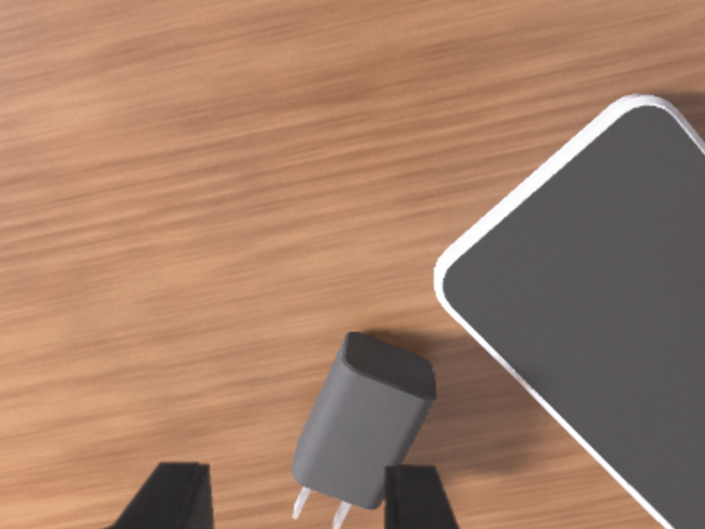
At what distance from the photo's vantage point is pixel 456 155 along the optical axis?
210 mm

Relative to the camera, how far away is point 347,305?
226mm

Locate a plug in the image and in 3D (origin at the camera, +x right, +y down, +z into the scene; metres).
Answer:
[363, 422], at (0.003, 0.042, 0.210)

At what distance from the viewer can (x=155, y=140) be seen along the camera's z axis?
0.214m

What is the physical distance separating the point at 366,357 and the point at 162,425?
0.237ft

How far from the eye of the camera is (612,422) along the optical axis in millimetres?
225

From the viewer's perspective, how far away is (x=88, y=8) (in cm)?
20.4

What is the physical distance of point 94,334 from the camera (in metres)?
0.234

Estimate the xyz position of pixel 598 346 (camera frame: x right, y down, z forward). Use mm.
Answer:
(68, 23, 217)

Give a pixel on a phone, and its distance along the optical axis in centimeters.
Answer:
(696, 355), 21.7 centimeters

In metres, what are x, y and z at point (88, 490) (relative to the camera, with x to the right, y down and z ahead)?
(-0.083, 0.072, 0.253)

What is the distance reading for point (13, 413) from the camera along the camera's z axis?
24.4 centimetres

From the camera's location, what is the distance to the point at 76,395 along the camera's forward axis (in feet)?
0.791
